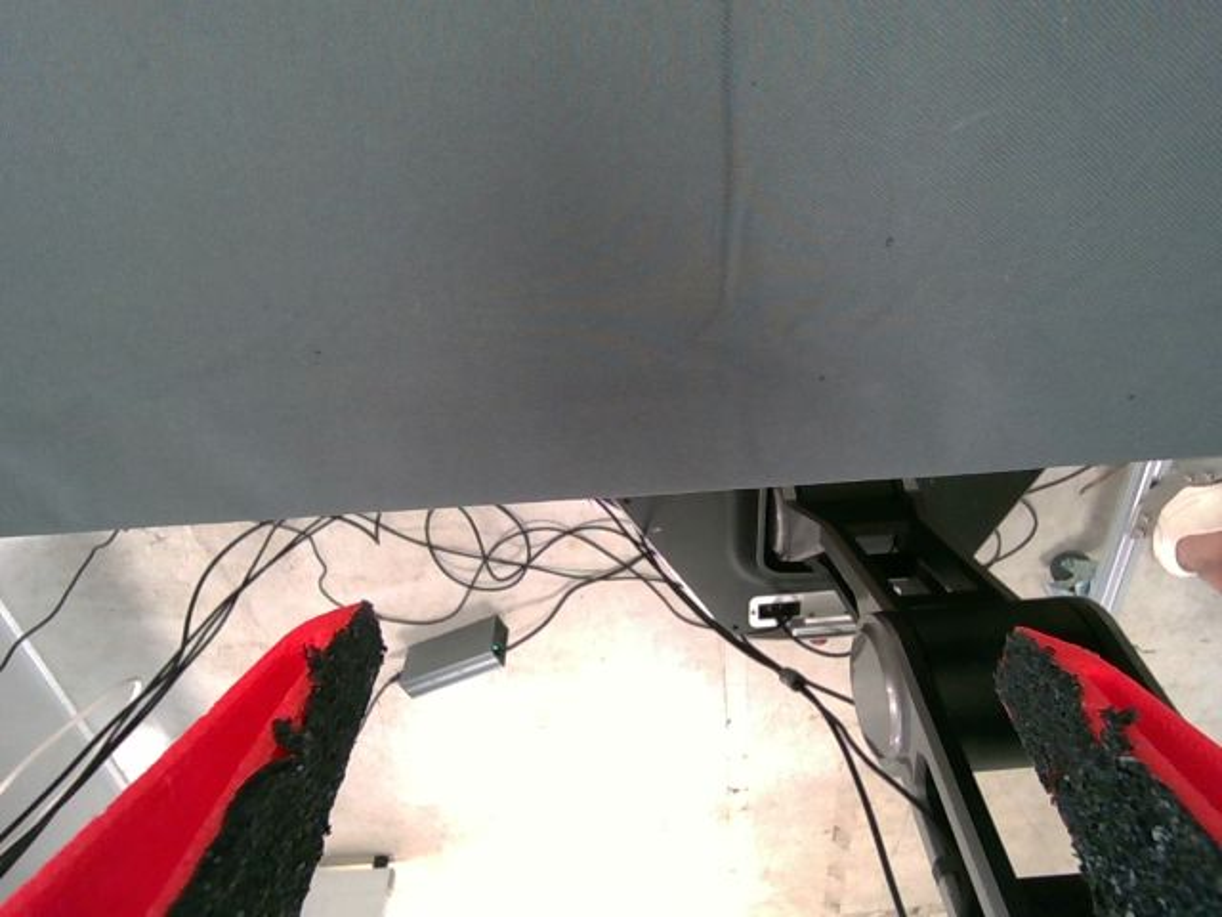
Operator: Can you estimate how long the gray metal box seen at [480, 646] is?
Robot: I'd put the gray metal box seen at [480, 646] at 8.8 inches.
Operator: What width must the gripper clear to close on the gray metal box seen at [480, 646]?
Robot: Close to 3.8 inches.
